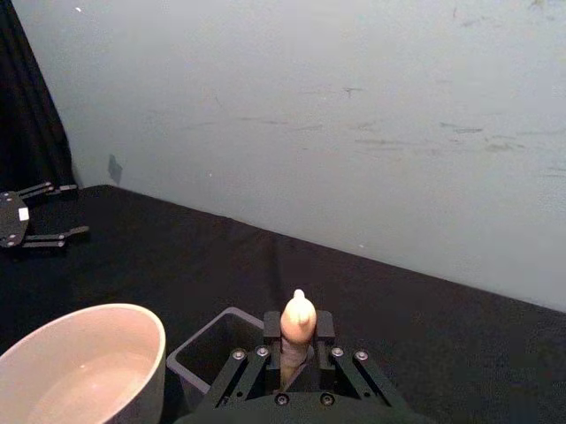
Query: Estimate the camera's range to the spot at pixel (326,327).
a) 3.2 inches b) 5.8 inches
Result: b) 5.8 inches
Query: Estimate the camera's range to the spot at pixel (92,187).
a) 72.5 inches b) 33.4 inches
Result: b) 33.4 inches
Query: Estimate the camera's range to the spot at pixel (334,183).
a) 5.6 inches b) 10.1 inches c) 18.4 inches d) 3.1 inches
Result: c) 18.4 inches
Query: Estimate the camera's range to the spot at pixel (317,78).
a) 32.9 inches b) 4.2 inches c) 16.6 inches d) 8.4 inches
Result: c) 16.6 inches
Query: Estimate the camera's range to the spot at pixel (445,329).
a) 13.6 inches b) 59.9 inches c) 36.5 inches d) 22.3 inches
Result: a) 13.6 inches
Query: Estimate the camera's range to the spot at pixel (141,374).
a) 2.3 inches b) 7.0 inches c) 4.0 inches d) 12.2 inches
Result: d) 12.2 inches
